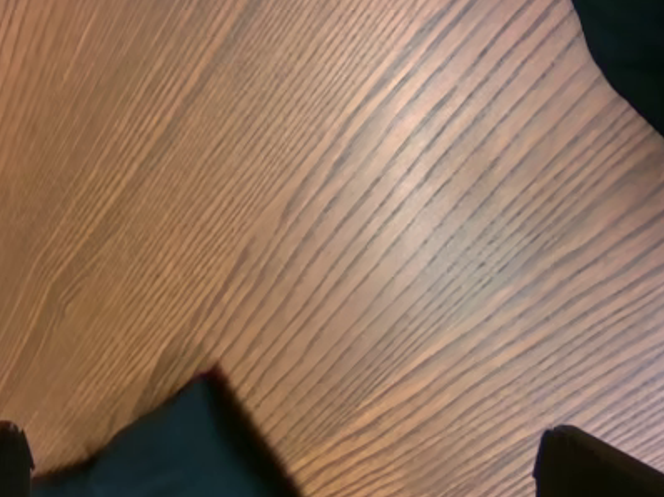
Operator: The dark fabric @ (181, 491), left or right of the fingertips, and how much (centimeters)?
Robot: left 7.9 cm
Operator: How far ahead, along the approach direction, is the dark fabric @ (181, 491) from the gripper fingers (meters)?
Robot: approx. 0.229 m
